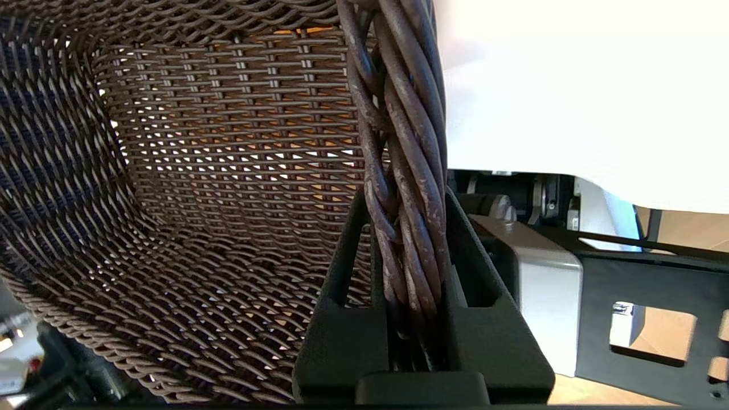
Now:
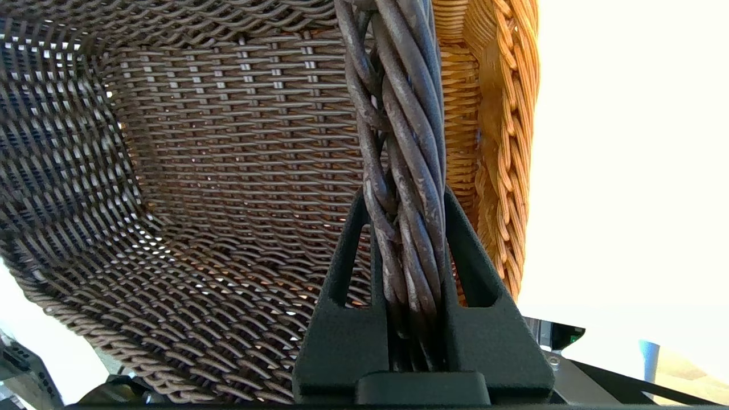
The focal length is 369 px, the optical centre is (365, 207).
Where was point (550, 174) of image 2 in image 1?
[485, 44]
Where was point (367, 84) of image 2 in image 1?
on the gripper
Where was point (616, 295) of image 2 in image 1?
[544, 148]
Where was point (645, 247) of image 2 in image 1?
[563, 100]
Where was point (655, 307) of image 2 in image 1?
[574, 153]
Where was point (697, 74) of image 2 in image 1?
out of view
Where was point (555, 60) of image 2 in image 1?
out of view
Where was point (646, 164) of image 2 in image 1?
[557, 23]
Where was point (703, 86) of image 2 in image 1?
out of view
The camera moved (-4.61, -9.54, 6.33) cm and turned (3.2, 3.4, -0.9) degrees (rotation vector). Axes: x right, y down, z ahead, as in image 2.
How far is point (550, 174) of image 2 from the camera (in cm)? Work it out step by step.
Same point in image 1: (485, 44)
Lens distortion: small
Without the rotation = (485, 44) rotated by (-3.2, -3.4, 0.9) degrees = (461, 72)
Shift in y = 72 - 174 = -102 px
Pixels from centre = 72 - 207 = -135 px
Depth = (focal length * move down - pixels from centre * move ahead) / shift = (369 * (-9.54) - (-135) * 6.33) / (-102) = (-3520.26 - (-854.55)) / (-102) = -2665.71 / (-102) = 26.1 cm
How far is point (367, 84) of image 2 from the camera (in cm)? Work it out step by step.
Same point in image 1: it moves with the camera, so can't triangulate
Estimated depth: about 8.2 cm
